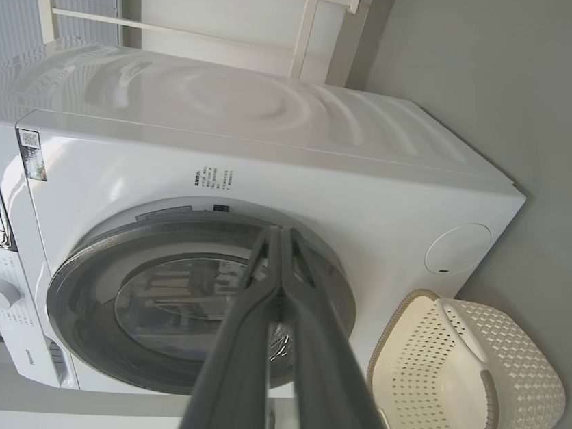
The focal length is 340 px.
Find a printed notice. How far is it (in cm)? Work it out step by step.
Location: (214, 178)
Endpoints: (194, 175), (233, 180)
Size in the image = √((233 - 194)² + (180 - 175)²) = 39 px
True size ≈ 4.6 cm
Depth = focal length × true size / size in the image = 340 × 4.6 / 39 = 40.1 cm
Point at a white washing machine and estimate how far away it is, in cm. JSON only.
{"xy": [123, 156], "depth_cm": 38.1}
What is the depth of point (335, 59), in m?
1.08
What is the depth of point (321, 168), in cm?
40.6
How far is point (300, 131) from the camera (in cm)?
47.7
